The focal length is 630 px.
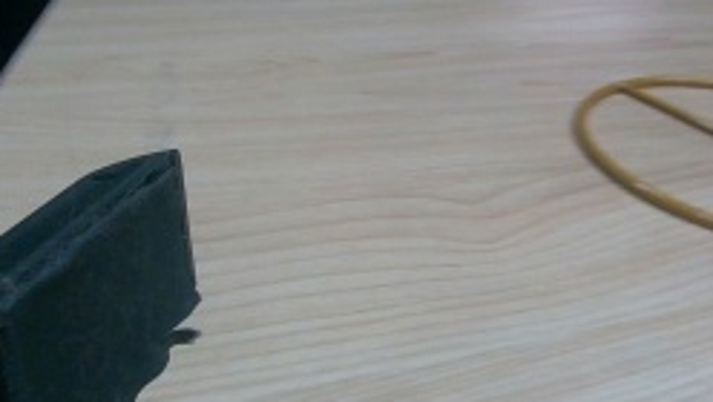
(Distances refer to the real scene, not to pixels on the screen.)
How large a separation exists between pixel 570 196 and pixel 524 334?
0.083 meters

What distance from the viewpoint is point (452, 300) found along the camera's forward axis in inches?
7.87

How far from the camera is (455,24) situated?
0.432 metres

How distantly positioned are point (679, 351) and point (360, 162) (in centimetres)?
14.6

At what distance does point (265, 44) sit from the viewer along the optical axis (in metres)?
0.393

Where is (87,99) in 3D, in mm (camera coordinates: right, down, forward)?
(-133, -52, 325)

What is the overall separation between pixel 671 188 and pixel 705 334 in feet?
0.280

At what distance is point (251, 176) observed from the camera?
0.262 metres

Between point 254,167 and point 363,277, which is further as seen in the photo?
point 254,167

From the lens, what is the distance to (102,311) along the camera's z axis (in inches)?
2.90

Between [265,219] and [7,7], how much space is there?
4.162 ft

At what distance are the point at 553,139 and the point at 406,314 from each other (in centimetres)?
13.7

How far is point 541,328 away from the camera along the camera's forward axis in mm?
188

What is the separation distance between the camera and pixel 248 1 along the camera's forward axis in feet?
1.546

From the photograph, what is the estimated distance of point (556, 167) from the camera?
266 mm

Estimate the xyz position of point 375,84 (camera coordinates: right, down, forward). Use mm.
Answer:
(11, -64, 341)

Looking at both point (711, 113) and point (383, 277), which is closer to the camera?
point (383, 277)

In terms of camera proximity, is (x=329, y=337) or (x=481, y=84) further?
(x=481, y=84)

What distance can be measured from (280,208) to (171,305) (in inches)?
6.14

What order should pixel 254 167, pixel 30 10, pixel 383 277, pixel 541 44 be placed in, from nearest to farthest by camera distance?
pixel 383 277, pixel 254 167, pixel 541 44, pixel 30 10

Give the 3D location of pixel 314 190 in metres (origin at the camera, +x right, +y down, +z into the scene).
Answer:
(-0.016, -0.004, 0.254)

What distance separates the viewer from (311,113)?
0.311m

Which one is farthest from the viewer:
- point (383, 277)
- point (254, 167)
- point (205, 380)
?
point (254, 167)
